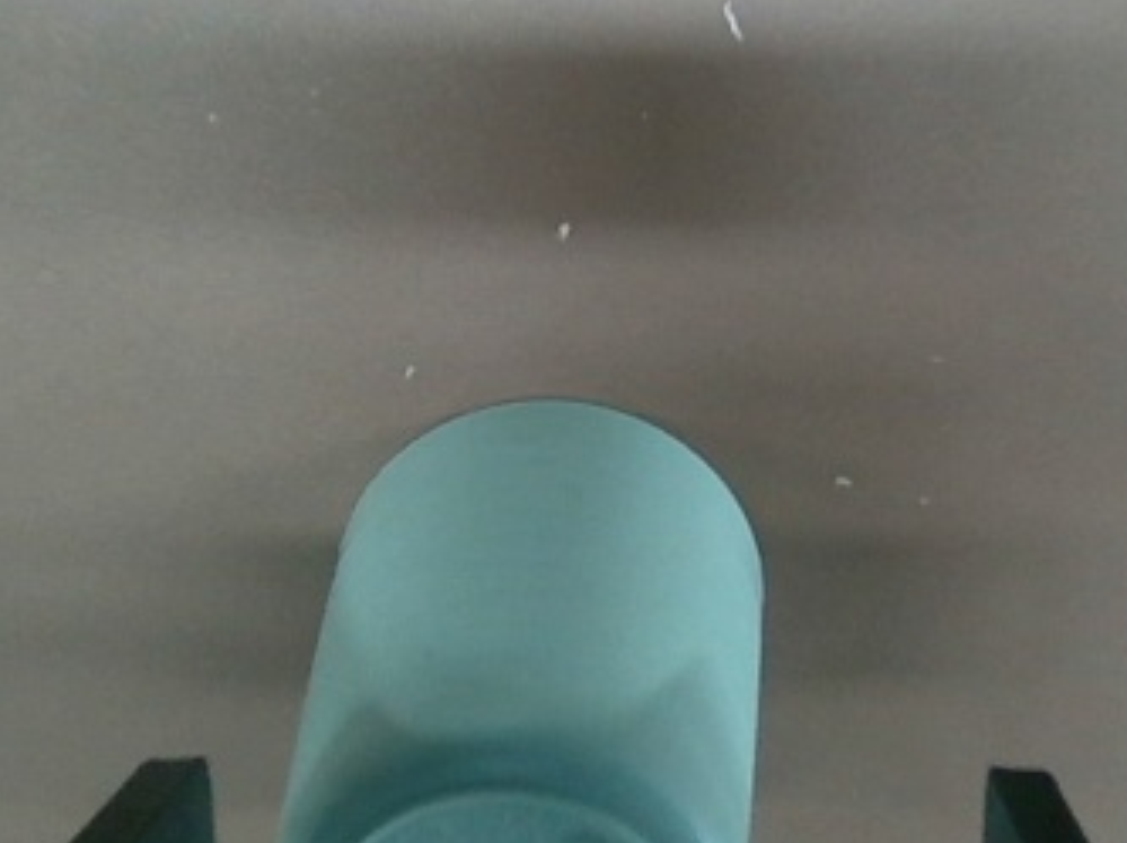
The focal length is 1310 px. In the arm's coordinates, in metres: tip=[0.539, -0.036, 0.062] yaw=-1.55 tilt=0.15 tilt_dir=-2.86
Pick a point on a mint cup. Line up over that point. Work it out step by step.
Mint cup: at (522, 763)
Spot straight below the gripper: (612, 800)
Error right in the image ≈ -0.010 m
Error up in the image ≈ 0.015 m
Image right, in the arm's axes = (cos(yaw), sin(yaw)) = (cos(-1.55), sin(-1.55)) = (0.021, -1.000)
Image up, in the arm's axes = (-sin(yaw), cos(yaw)) = (1.000, 0.021)
Move = error right × image right + error up × image up = -0.010 × (0.021, -1.000) + 0.015 × (1.000, 0.021) = (0.015, 0.010) m
New position = tip + move = (0.539, -0.036) + (0.015, 0.010) = (0.554, -0.026) m
Length of the move = √(0.015² + 0.010²) = 0.018 m
Lined up before the move (within 0.02 m)? 0.018 < 0.02, so yes
